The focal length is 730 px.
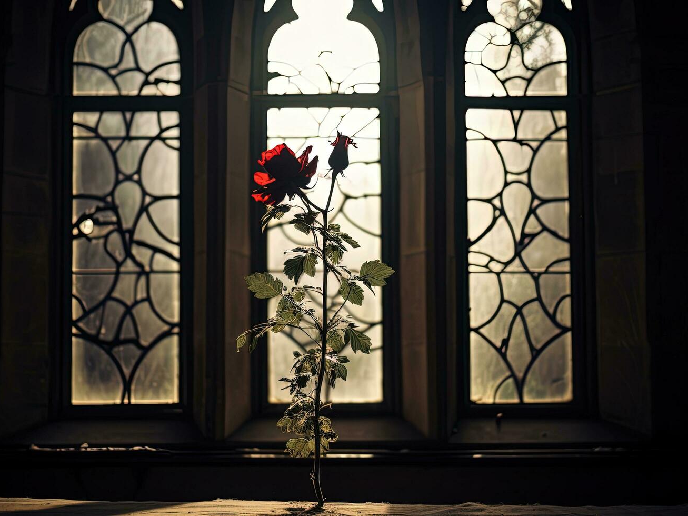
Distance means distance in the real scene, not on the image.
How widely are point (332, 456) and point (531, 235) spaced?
1248 millimetres

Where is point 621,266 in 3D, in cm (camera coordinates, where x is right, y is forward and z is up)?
(111, 291, -3)

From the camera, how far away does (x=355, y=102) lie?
309 centimetres

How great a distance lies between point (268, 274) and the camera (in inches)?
73.3

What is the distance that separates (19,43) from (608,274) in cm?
256

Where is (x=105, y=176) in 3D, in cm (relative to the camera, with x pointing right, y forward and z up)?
(-102, 310, 35)

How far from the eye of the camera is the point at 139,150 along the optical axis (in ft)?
10.2

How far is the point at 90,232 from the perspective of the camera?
3.06 meters

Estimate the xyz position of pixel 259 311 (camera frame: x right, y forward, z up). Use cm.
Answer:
(-35, 300, -22)

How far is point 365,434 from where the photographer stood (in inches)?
111

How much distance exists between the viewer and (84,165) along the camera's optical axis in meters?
3.10

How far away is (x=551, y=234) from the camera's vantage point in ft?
10.1

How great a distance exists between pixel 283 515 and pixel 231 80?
5.84 feet

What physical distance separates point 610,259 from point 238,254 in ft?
4.93

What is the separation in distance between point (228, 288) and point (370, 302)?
614mm

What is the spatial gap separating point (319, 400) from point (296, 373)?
9 cm

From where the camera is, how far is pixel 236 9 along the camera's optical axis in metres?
2.96

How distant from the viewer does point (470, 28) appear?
3.14 m
